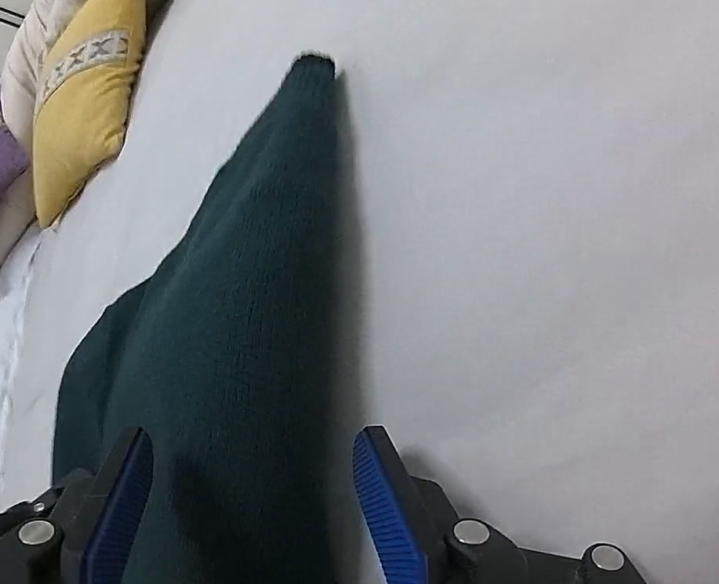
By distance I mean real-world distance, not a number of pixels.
> Distance, pixel 24,292 to pixel 645,336?
123.5 centimeters.
> How do pixel 9,164 and pixel 645,336 compare, which is closer to the camera?
Pixel 645,336.
> Could you estimate how far pixel 85,162 is from the camera?
59.8 centimeters.
> Along the camera's depth axis, how much farther is pixel 391,103 than pixel 463,475?
7.7 centimeters.
> What's the camera depth reading for pixel 2,277?
108.6 centimeters.
> What is the Euclidean distance between pixel 85,162 and pixel 9,164?
52.5 centimeters.
